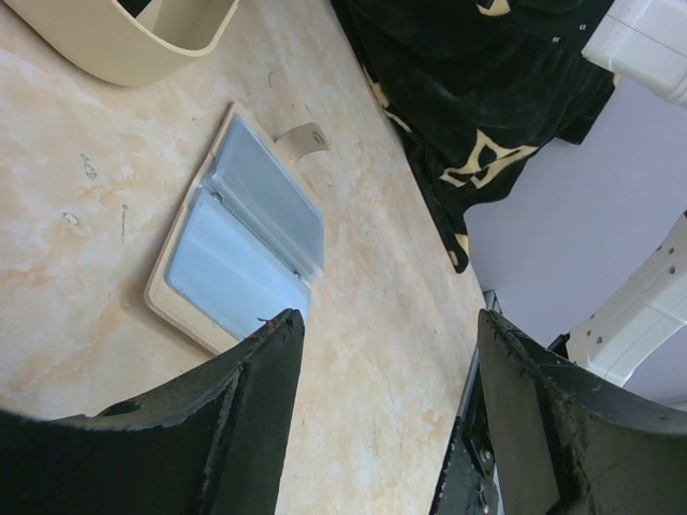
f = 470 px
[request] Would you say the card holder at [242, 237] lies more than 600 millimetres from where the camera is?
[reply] No
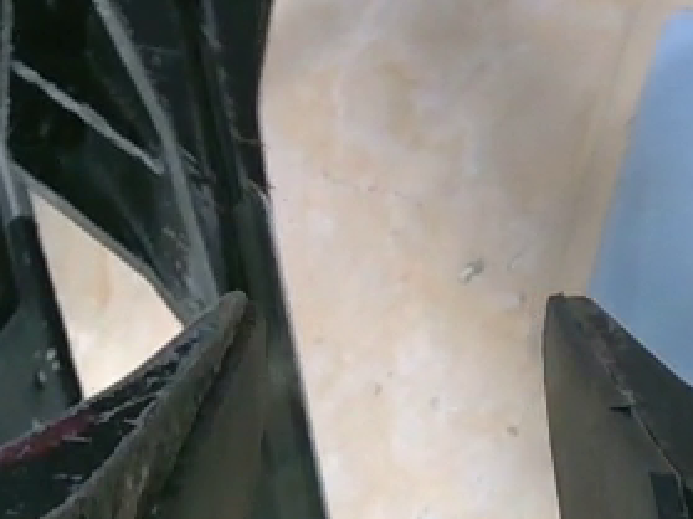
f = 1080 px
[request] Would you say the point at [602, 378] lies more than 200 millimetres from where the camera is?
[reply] No
